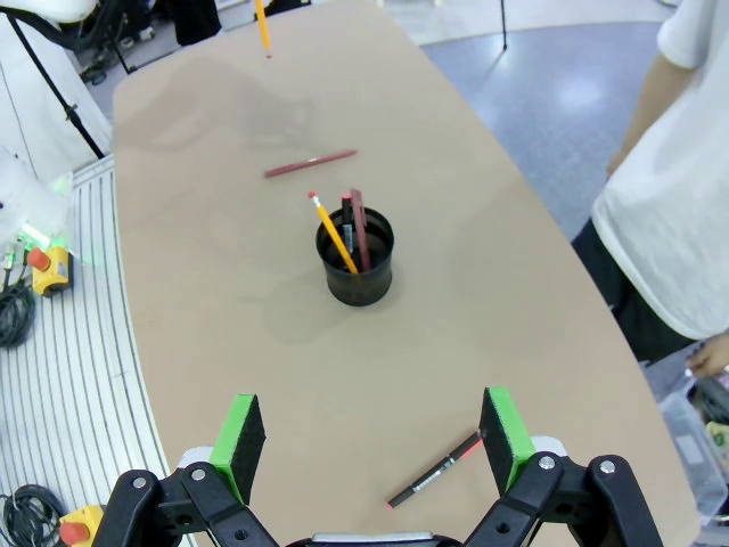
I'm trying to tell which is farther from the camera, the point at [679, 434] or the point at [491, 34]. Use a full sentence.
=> Depth comparison of the point at [679, 434] and the point at [491, 34]: the farther is the point at [491, 34].
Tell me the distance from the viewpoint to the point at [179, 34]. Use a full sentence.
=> Relative to the camera, the point at [179, 34] sits at a depth of 161 cm.
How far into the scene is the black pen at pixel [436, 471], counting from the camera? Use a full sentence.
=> Measured from the camera, the black pen at pixel [436, 471] is 42 cm away.
